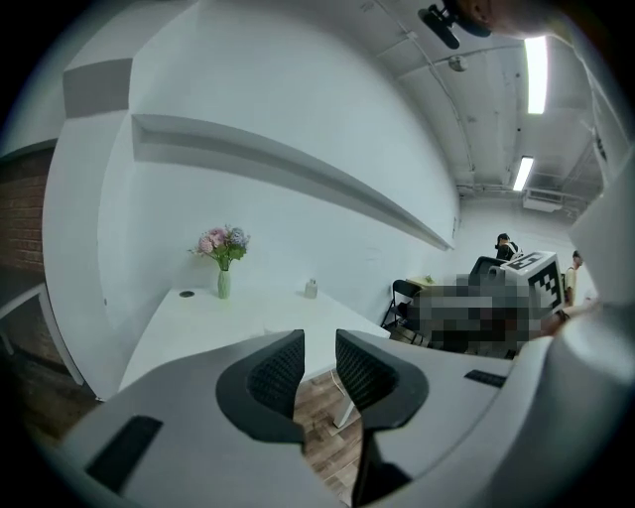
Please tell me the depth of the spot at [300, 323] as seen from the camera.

approx. 0.533 m

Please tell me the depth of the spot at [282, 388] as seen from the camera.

approx. 0.074 m

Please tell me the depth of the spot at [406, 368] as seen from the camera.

approx. 0.049 m

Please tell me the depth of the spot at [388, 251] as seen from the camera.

approx. 1.511 m

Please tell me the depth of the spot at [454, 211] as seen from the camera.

approx. 2.873 m

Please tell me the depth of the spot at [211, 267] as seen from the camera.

approx. 0.644 m

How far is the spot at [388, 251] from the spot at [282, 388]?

approx. 1.622 m

